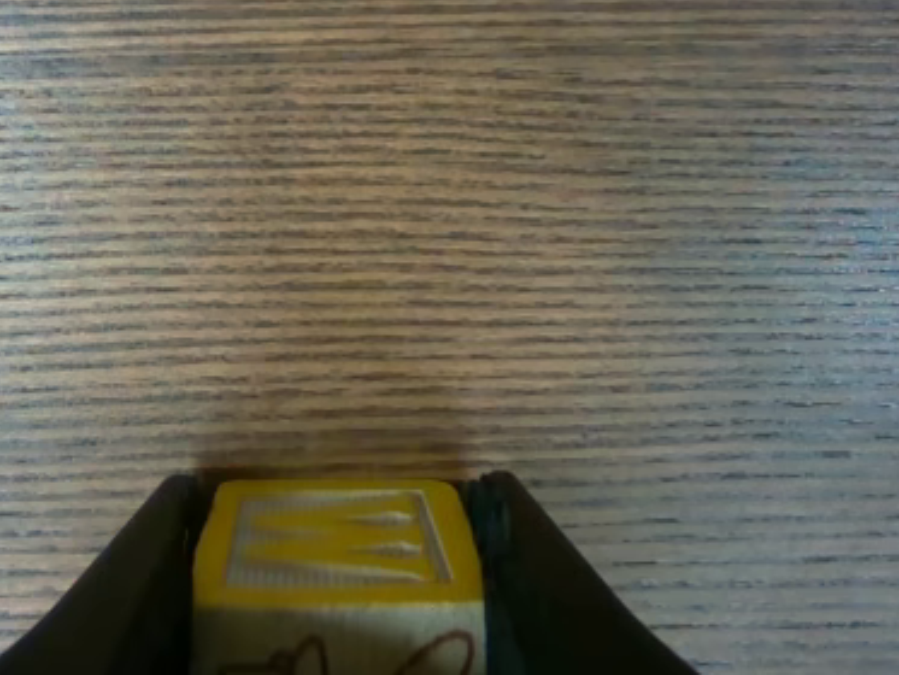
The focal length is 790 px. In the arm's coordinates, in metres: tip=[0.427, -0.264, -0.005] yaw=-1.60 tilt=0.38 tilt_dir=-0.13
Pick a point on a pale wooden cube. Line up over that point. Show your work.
Pale wooden cube: at (338, 567)
Spot straight below the gripper: (335, 519)
Gap right in the image ≈ 0.000 m
Gap up in the image ≈ 0.002 m
Image right, in the arm's axes = (cos(yaw), sin(yaw)) = (cos(-1.60), sin(-1.60)) = (-0.029, -1.000)
Image up, in the arm's axes = (-sin(yaw), cos(yaw)) = (1.000, -0.029)
Move = gap right × image right + gap up × image up = 0.000 × (-0.029, -1.000) + 0.002 × (1.000, -0.029) = (0.002, 0.000) m
New position = tip + move = (0.427, -0.264) + (0.002, 0.000) = (0.429, -0.264) m
Length of the move = √(0.002² + 0.000²) = 0.002 m
Lined up before the move (within 0.02 m)? 0.002 < 0.02, so yes
